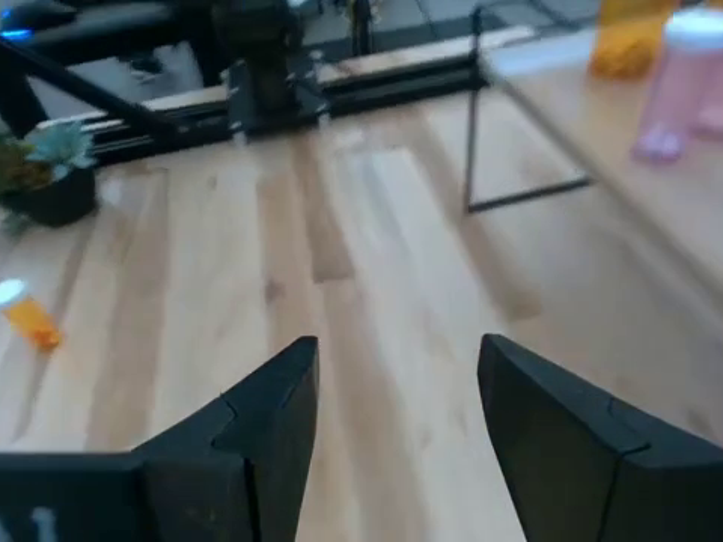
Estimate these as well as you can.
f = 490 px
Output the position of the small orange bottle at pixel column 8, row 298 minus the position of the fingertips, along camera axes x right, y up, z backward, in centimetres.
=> -26.7, -0.1, -24.7
